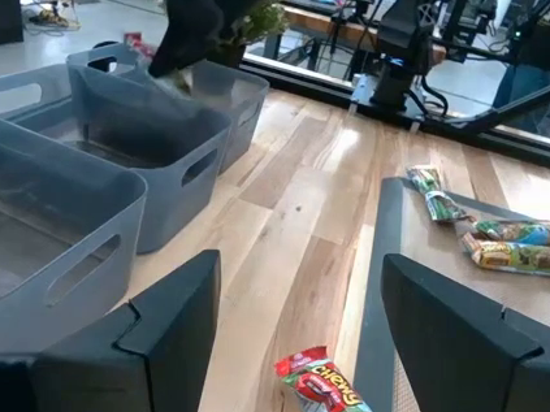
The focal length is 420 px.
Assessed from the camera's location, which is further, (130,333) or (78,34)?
(78,34)

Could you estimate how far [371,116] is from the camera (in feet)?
2.320

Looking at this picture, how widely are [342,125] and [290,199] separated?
0.263 meters

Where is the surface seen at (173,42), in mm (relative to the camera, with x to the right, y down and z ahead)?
(-102, -165, 421)

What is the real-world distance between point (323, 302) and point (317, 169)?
0.735 feet

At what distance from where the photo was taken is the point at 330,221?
16.51 inches

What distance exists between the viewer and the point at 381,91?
27.62 inches

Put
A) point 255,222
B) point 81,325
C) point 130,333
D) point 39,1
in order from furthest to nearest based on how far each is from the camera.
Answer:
point 39,1 → point 255,222 → point 81,325 → point 130,333

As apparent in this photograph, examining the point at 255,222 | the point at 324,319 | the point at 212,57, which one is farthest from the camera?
the point at 212,57

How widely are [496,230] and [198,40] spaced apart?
1.185ft

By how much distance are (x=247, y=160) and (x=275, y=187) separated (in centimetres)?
6.3

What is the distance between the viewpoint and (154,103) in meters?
0.421

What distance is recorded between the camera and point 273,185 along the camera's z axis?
18.05 inches

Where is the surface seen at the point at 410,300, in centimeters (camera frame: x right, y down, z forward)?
(3.0, 2.1, 9.2)

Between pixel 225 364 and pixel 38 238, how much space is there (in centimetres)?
18.1

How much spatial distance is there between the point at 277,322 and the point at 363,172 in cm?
28.6

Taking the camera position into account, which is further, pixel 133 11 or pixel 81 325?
pixel 133 11

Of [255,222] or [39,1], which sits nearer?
[255,222]

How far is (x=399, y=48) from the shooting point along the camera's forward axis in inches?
25.47

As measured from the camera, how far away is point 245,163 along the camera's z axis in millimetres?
490

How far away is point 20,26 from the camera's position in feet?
8.835

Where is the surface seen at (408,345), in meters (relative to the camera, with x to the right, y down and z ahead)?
(0.030, 0.031, 0.093)

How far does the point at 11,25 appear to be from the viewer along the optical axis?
2.639 m
